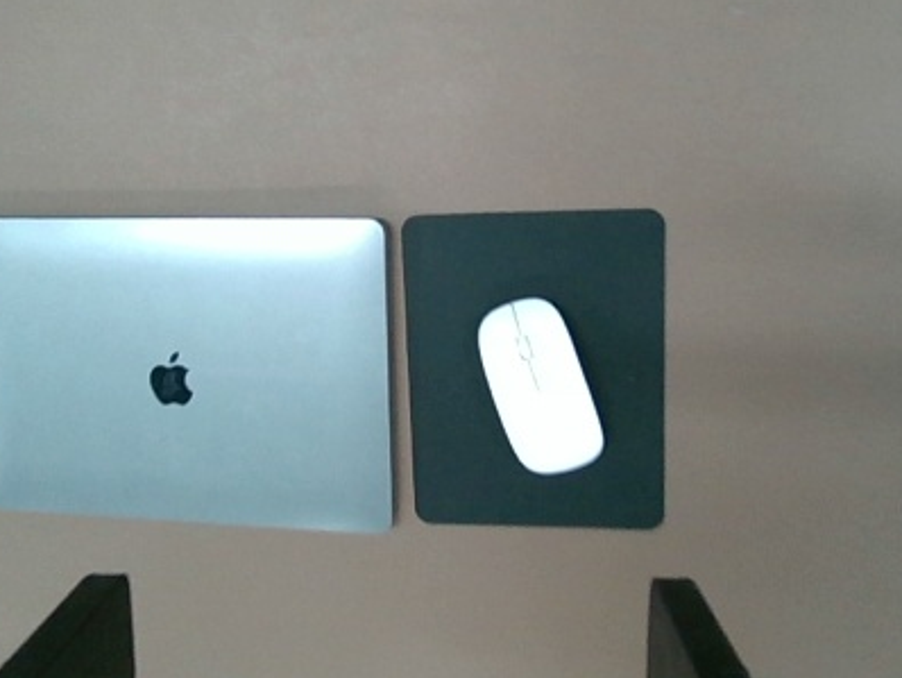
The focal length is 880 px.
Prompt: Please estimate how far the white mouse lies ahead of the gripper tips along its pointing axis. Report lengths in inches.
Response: 14.7

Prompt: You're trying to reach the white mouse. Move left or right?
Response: right

